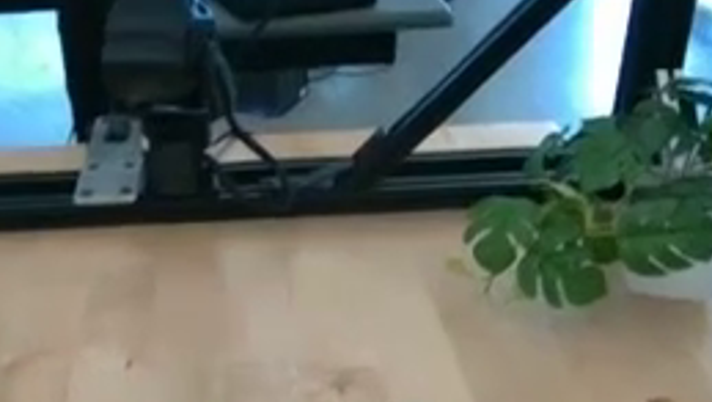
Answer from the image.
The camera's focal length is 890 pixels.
1. Who's farther from the camera here, the spot at x=523, y=378 or the spot at x=125, y=191?
the spot at x=125, y=191
2. What's the camera's distance to the spot at x=130, y=177? Roughly is fine.
723mm
3. Need depth of the spot at x=597, y=158 from the camera. Roughly is fine.
586mm
